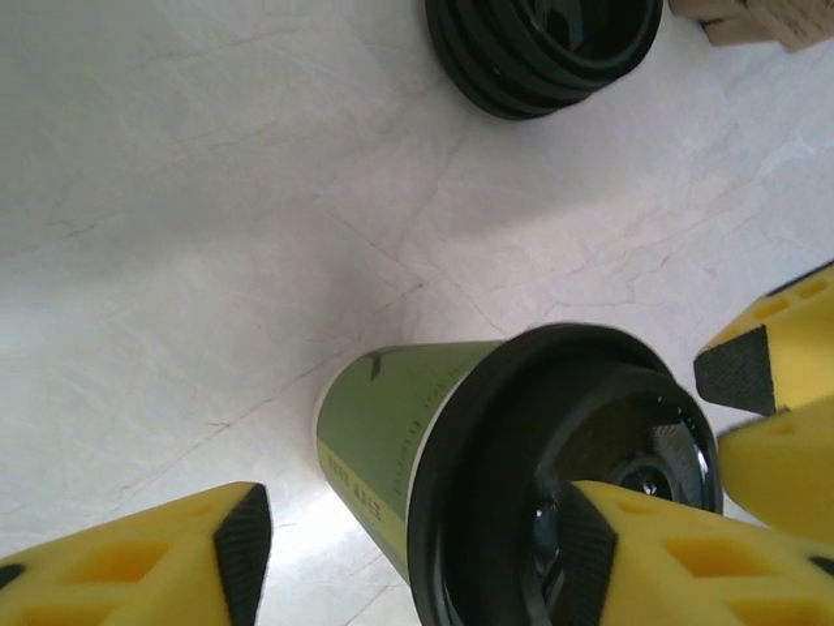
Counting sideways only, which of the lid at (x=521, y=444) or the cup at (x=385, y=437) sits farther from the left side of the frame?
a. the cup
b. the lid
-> b.
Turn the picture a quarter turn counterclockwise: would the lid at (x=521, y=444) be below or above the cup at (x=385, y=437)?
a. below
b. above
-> b.
